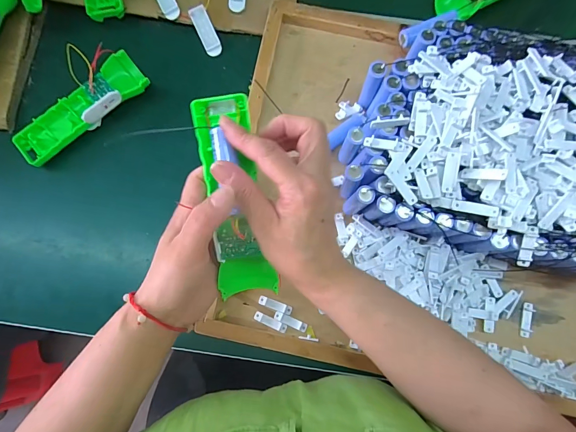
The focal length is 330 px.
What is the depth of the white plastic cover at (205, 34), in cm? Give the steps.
Edge pixels: (195, 6), (217, 56)
Real size ≈ 6.8 cm
Size in the image = √((217 − 195)² + (56 − 6)²) = 55 px
Depth = focal length × real size / size in the image = 330 × 6.8 / 55 = 40.8 cm
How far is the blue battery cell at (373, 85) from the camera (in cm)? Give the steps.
Edge pixels: (380, 61), (363, 110)
Real size ≈ 5.7 cm
Size in the image = √((380 − 363)² + (110 − 61)²) = 52 px
Depth = focal length × real size / size in the image = 330 × 5.7 / 52 = 36.2 cm
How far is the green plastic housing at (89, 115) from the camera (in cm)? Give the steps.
Edge pixels: (24, 158), (136, 65)
Real size ≈ 17.2 cm
Size in the image = √((136 − 24)² + (158 − 65)²) = 146 px
Depth = focal length × real size / size in the image = 330 × 17.2 / 146 = 38.9 cm
